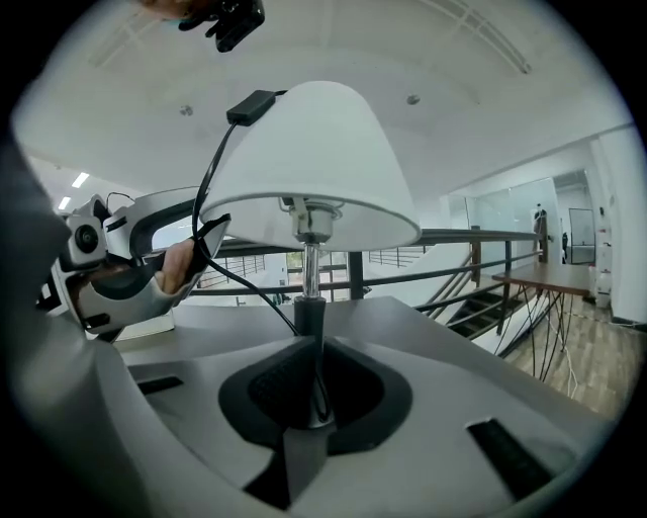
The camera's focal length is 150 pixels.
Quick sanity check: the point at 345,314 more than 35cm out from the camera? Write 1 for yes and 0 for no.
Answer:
1
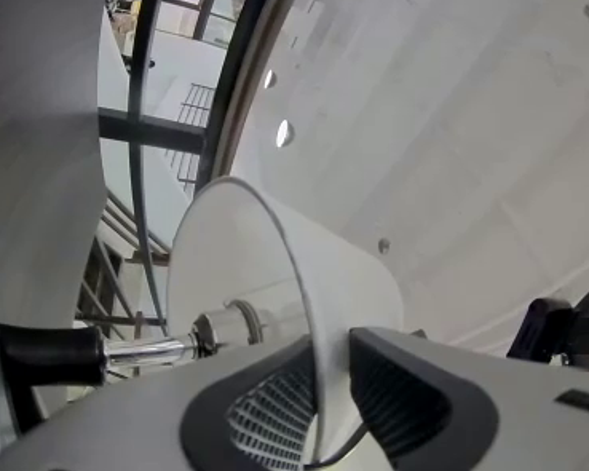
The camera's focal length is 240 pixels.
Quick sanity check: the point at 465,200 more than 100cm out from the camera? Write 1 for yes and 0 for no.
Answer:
1
